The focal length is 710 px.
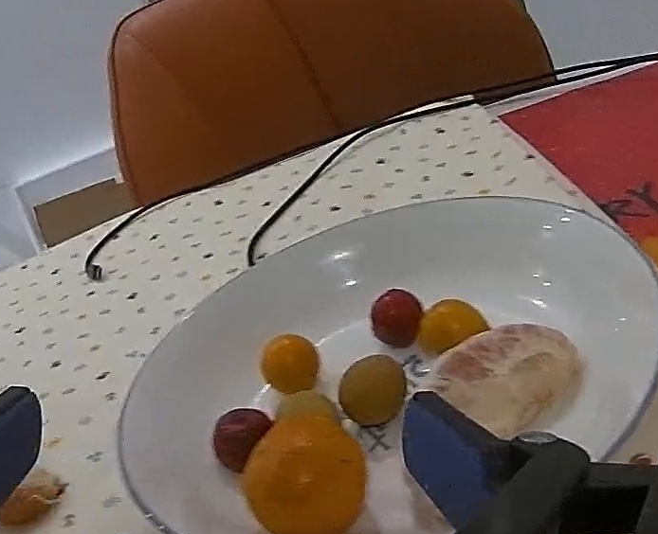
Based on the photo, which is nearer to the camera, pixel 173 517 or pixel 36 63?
pixel 173 517

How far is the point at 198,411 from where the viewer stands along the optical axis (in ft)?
0.897

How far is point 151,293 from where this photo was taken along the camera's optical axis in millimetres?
424

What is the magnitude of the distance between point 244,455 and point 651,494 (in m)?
0.184

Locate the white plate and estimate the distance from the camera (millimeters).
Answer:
(616, 268), 244 millimeters

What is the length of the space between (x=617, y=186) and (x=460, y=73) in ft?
1.257

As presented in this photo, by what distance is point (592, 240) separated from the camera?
0.858 ft

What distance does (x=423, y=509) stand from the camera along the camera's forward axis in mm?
214

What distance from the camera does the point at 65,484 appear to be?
28.4 centimetres

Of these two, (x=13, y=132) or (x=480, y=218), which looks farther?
(x=13, y=132)

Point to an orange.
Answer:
(304,477)

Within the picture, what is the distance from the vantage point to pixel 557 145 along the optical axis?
1.383 feet

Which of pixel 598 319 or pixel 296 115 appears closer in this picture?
pixel 598 319

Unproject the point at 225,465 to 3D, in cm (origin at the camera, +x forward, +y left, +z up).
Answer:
(25.0, 3.6, -7.3)

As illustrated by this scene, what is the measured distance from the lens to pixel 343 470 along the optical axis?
0.206m

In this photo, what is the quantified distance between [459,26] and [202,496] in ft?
1.955

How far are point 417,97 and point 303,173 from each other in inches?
9.98

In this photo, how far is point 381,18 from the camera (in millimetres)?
703

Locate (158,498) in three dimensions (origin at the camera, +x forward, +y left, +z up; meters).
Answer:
(0.213, 0.052, -0.075)
